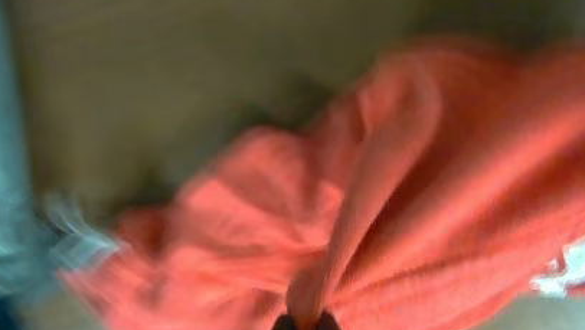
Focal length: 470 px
Taking depth into account, the spot at 16,169 and the spot at 85,237 are 56 millimetres apart.
The spot at 584,261 and the spot at 219,286 sit about 192 millimetres from each other.
The distance from the camera to the spot at 16,169 comes out to 279 millimetres.
From the lens, the spot at 150,7 is about 270 millimetres away.
The spot at 67,167 is farther from the camera than the spot at 584,261 by 60 millimetres.
From the viewpoint of this photo, the spot at 85,237 is 292 millimetres away.
Along the camera's viewing axis, the spot at 575,260 is 232 millimetres out.
In camera coordinates, the spot at 219,286 has a depth of 258 millimetres.
